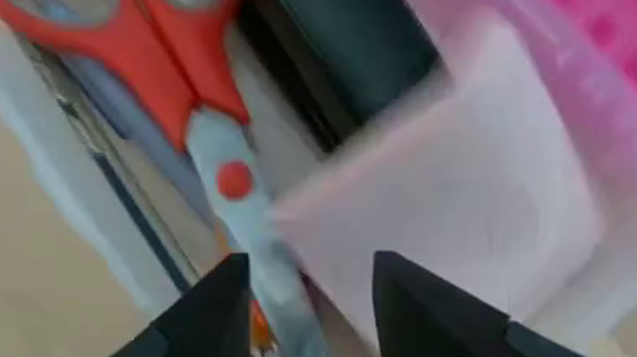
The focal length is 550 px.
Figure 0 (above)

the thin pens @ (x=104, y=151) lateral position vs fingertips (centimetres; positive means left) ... +6.1
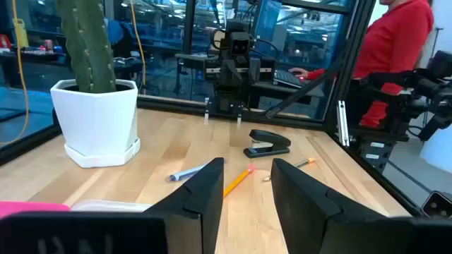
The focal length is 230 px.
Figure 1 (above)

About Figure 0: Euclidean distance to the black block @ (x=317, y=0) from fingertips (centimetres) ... 6.5
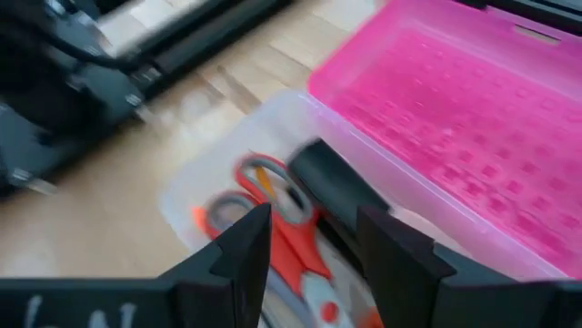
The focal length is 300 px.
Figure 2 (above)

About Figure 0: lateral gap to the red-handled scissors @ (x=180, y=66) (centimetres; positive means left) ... +3.4
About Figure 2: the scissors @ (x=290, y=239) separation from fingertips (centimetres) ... 6.9
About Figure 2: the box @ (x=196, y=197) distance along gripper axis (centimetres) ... 9.5
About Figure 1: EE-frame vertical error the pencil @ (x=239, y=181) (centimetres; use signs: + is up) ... -18.1
